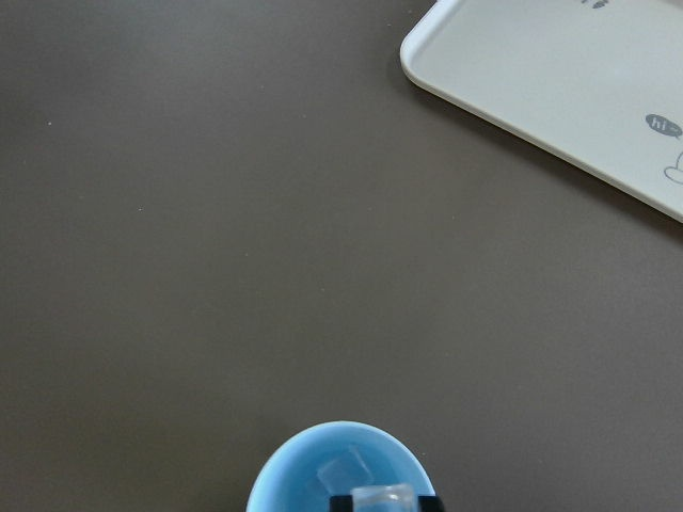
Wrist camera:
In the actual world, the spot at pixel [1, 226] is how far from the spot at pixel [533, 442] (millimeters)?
Approximately 372 mm
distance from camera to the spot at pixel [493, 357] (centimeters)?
Approximately 30.4 cm
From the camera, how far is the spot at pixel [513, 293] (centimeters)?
Approximately 32.1 cm
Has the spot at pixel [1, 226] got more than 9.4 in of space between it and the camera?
Yes
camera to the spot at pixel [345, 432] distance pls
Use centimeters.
Approximately 21.3 cm
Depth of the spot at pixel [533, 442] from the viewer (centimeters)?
Approximately 28.4 cm
